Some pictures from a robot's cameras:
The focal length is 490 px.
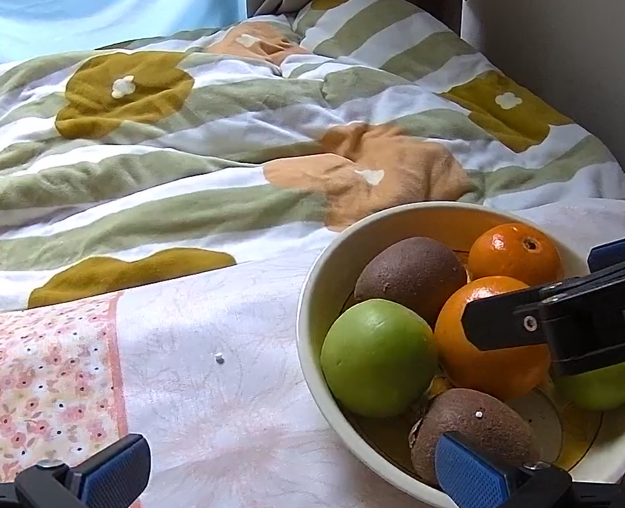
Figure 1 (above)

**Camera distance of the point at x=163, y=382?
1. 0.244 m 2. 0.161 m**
1. 0.244 m

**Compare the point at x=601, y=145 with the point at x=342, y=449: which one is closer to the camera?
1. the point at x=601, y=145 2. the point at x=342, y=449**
2. the point at x=342, y=449

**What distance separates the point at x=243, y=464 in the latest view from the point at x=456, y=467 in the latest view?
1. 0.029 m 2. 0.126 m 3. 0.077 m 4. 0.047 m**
2. 0.126 m

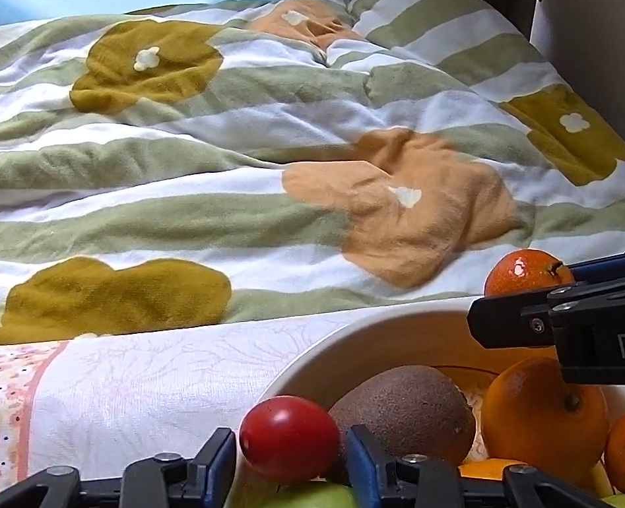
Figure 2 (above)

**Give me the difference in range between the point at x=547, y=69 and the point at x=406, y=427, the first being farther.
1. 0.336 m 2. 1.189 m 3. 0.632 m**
3. 0.632 m

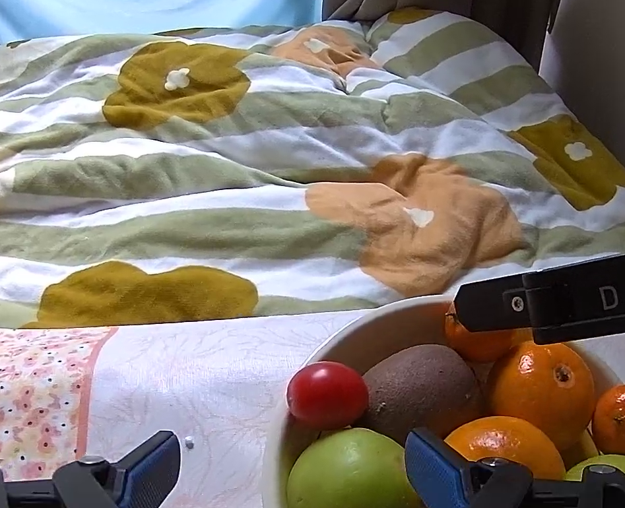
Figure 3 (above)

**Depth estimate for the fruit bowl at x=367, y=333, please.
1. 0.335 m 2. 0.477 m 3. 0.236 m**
3. 0.236 m

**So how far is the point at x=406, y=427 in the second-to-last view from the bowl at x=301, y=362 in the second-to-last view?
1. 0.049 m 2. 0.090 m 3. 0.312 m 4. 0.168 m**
1. 0.049 m

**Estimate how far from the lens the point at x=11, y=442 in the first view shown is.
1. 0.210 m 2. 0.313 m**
1. 0.210 m

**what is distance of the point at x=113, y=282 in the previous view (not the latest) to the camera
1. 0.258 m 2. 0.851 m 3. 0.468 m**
3. 0.468 m

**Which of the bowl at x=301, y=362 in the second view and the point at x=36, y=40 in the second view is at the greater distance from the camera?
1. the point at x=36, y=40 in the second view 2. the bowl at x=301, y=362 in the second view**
1. the point at x=36, y=40 in the second view

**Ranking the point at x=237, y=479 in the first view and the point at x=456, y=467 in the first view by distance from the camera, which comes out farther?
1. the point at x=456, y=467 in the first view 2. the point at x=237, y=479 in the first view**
2. the point at x=237, y=479 in the first view

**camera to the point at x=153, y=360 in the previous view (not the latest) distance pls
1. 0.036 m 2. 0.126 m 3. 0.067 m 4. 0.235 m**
4. 0.235 m

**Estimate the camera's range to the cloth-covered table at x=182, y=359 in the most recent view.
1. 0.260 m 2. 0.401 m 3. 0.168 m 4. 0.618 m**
1. 0.260 m

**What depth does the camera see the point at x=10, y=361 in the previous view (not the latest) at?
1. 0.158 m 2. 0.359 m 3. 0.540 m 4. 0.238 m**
4. 0.238 m

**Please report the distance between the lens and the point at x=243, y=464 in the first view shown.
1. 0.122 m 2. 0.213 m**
2. 0.213 m

